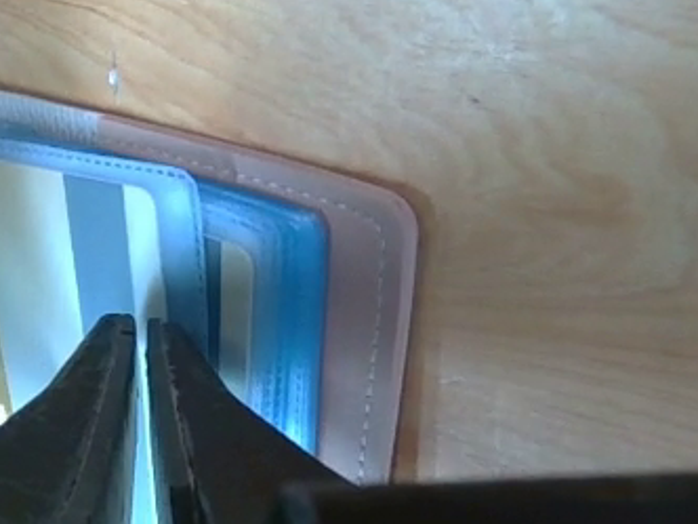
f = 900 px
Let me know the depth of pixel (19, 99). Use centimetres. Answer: 15.7 cm
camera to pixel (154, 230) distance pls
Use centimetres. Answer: 14.2 cm
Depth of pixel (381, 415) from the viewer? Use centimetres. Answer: 14.6 cm
